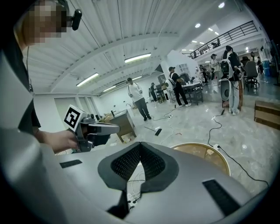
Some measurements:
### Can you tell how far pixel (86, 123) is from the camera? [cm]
I'd estimate 17.5 centimeters.

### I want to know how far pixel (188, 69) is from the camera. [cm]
391.0 centimeters from the camera.

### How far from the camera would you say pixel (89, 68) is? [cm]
208.0 centimeters or so.

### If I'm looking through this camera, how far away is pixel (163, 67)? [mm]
Looks like 3808 millimeters.

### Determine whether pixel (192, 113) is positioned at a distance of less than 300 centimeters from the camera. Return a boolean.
true

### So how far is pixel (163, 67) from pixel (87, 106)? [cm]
My estimate is 606.9 centimeters.

